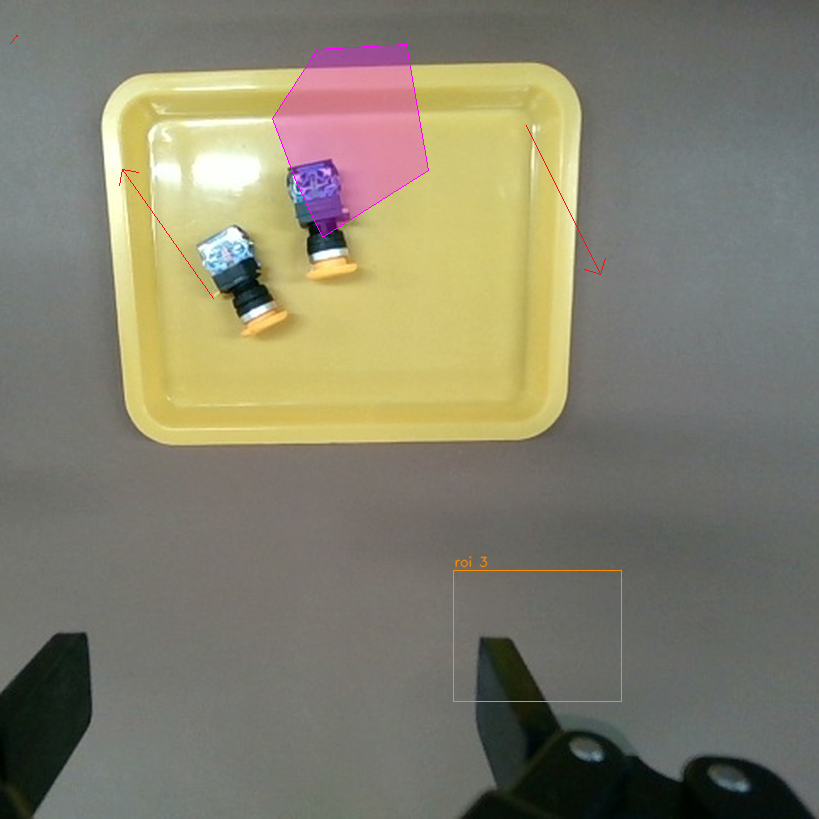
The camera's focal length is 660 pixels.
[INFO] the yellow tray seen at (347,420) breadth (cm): 33.6
